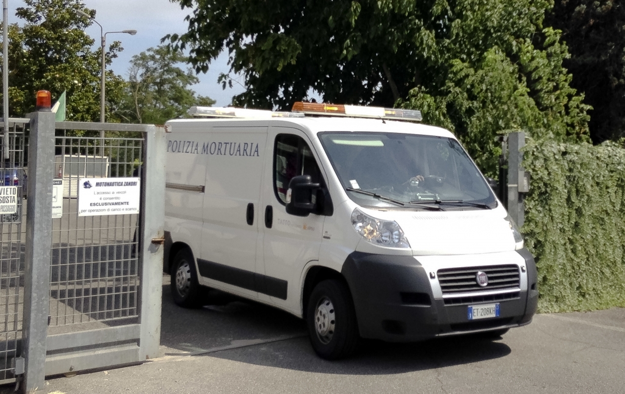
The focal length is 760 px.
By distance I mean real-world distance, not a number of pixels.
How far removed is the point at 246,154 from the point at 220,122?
785mm

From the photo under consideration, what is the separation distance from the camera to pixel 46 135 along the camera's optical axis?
558 centimetres

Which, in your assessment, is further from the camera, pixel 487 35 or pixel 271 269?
pixel 487 35

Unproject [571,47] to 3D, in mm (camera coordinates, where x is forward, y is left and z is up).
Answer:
(21422, -7336, 4242)

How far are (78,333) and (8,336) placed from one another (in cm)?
53

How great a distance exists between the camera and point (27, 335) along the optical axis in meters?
5.58

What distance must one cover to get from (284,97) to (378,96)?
2.01m

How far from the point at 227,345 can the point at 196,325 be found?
100 centimetres

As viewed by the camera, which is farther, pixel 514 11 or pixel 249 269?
pixel 514 11

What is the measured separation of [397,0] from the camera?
39.7ft

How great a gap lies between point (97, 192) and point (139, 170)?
465mm

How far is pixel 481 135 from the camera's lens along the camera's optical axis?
12547 millimetres

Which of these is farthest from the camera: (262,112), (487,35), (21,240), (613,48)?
(613,48)

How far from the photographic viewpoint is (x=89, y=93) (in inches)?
1339

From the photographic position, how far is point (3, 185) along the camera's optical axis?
17.8 feet

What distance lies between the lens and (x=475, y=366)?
6.58 metres

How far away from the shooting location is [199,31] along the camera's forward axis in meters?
14.0

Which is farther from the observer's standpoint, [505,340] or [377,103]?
[377,103]

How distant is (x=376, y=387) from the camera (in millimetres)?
5949

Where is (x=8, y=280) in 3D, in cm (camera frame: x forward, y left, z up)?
(553, 222, -61)

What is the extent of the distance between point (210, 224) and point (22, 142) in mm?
3143

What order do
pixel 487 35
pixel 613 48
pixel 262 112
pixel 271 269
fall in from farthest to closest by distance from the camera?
pixel 613 48 > pixel 487 35 > pixel 262 112 > pixel 271 269

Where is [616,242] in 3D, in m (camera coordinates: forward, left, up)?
(10.14, -4.07, -0.61)
